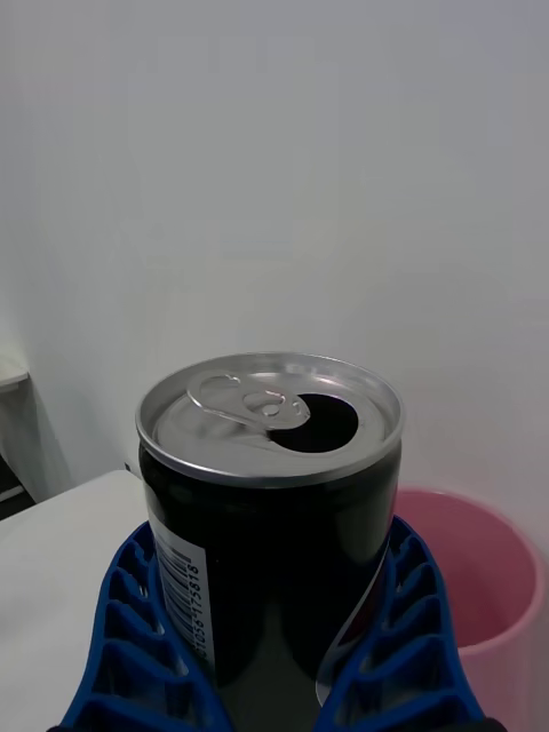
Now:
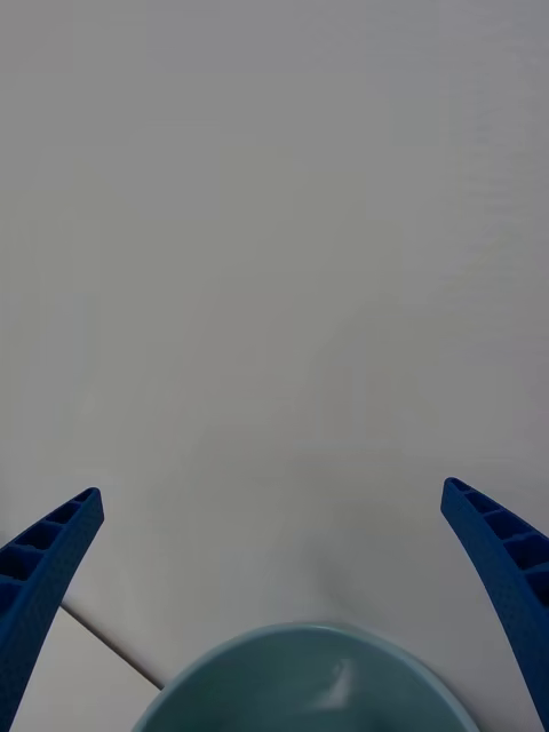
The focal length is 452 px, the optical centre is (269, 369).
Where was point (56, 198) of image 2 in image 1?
[183, 232]
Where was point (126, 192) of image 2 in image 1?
[215, 233]
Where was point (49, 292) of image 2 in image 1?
[173, 278]
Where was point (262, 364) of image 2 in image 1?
[267, 310]
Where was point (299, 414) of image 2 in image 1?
[280, 332]
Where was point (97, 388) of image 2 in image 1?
[193, 329]
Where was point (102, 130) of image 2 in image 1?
[207, 205]
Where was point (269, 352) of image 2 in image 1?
[269, 304]
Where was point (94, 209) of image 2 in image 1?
[200, 239]
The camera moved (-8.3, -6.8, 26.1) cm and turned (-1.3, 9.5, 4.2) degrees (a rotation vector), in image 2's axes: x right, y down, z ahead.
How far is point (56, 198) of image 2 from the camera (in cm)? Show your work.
Same point in image 1: (183, 232)
Lens distortion: small
Without the rotation = (183, 232) rotated by (1.3, -9.5, -4.2) degrees = (90, 224)
Shift in x = 90 - 56 = 34 px
Pixels from centre = 90 - 269 = -179 px
Depth = (focal length × move right - pixels from centre × move ahead) / shift = (452 × (-8.3) - (-179) × 26.1) / 34 = (-3751.6 - (-4671.9)) / 34 = 920.3 / 34 = 27.1 cm
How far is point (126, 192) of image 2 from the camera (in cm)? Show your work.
Same point in image 1: (215, 233)
Lens distortion: small
Without the rotation = (215, 233) rotated by (1.3, -9.5, -4.2) degrees = (125, 224)
Shift in y = 224 - 192 = 32 px
Pixels from centre = 224 - 369 = -145 px
Depth = (focal length × move down - pixels from centre × move ahead) / shift = (452 × (-6.8) - (-145) × 26.1) / 32 = (-3073.6 - (-3784.5)) / 32 = 710.9 / 32 = 22.2 cm
